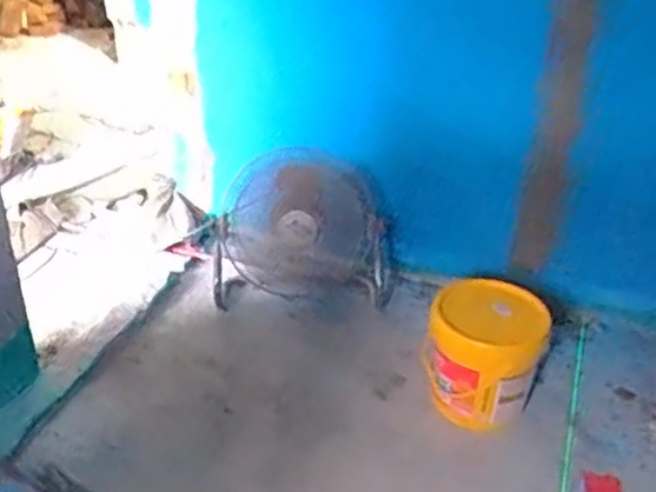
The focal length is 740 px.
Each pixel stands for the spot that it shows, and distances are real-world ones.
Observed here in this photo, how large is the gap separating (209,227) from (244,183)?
20.0cm

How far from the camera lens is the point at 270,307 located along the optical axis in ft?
6.390

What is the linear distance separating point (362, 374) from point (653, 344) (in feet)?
2.299

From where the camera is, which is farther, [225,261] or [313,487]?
[225,261]

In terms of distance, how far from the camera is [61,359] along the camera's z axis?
5.419ft

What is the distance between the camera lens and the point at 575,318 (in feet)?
6.773

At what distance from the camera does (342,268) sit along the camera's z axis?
1934 millimetres

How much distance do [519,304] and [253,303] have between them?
2.325 ft

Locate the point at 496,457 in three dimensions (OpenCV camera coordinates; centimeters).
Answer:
(34.9, 44.0, 154.7)

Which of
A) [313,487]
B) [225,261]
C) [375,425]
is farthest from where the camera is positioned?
[225,261]

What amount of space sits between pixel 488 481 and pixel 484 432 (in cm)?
10.4

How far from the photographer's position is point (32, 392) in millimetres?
1583

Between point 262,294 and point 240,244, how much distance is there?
0.154 metres

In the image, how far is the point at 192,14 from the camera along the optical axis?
1.834m

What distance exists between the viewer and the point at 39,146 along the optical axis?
8.794 feet

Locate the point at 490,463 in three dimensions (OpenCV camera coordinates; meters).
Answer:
(0.337, 0.451, 1.545)

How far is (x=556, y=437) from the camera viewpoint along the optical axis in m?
1.519

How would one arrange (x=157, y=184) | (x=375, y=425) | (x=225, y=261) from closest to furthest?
(x=375, y=425)
(x=225, y=261)
(x=157, y=184)

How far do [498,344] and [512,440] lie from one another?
0.721 feet

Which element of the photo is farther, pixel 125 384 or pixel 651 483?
pixel 125 384

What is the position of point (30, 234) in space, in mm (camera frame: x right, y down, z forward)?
(-885, -33, 2147)

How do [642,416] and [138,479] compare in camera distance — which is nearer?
[138,479]

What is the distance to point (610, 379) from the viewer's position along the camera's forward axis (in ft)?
5.588
